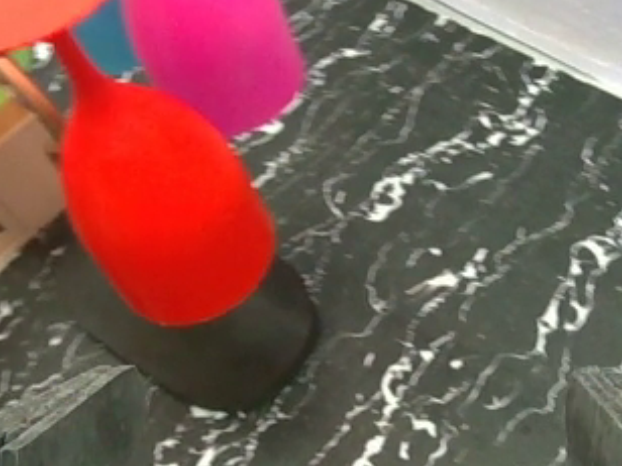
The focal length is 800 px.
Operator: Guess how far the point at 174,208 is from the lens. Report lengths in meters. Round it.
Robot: Approx. 0.33 meters.
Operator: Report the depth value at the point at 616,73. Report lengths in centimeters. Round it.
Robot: Approx. 62 centimeters.
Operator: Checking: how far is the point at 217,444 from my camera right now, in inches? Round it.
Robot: Approx. 21 inches.
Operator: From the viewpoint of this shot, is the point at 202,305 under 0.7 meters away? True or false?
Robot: True.
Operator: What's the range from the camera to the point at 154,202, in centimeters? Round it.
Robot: Approx. 33 centimeters.
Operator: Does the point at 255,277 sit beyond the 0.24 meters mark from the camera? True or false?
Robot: True.
